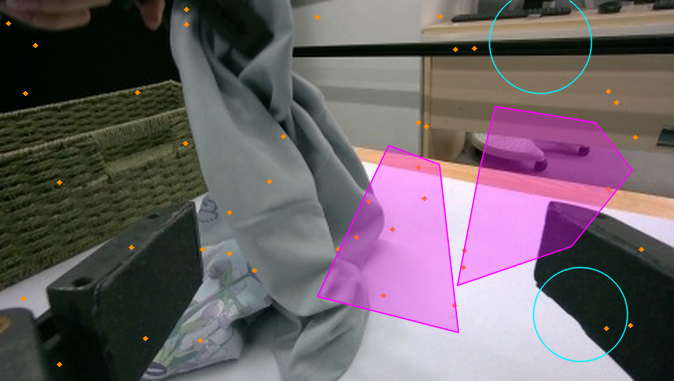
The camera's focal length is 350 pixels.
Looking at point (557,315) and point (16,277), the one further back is point (16,277).
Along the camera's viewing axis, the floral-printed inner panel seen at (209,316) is 235 millimetres out.
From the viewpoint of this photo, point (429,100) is 1511 millimetres away.
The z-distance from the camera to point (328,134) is 278 millimetres.
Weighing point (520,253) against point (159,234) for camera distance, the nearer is point (159,234).
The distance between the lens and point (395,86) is 1536 millimetres.
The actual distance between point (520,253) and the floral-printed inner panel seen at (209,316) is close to 265 millimetres.
